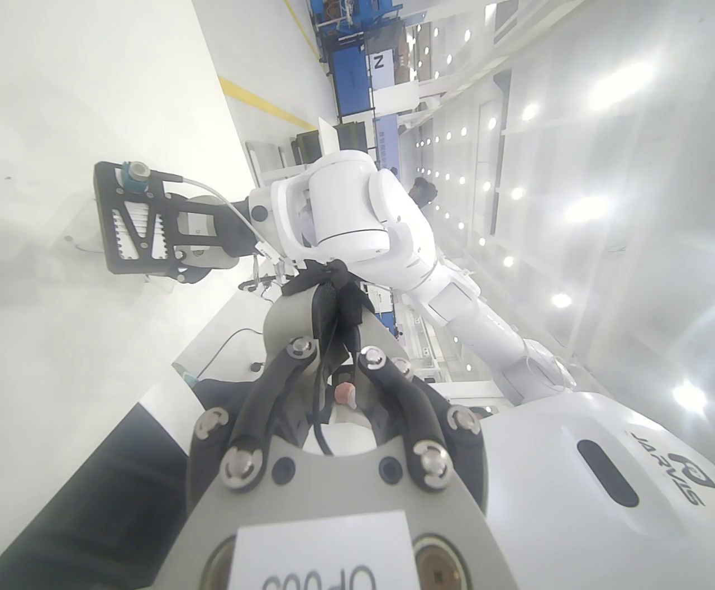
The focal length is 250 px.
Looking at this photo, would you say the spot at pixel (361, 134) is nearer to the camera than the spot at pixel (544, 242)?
yes
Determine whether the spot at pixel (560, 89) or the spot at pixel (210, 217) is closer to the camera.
the spot at pixel (210, 217)
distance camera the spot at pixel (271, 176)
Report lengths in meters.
about 2.12 m
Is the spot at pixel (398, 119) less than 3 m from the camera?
no
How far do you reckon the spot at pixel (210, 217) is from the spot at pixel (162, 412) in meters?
about 0.64 m
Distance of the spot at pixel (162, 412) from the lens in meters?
about 0.63 m
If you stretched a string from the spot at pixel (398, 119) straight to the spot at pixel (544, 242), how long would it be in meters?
about 3.86 m
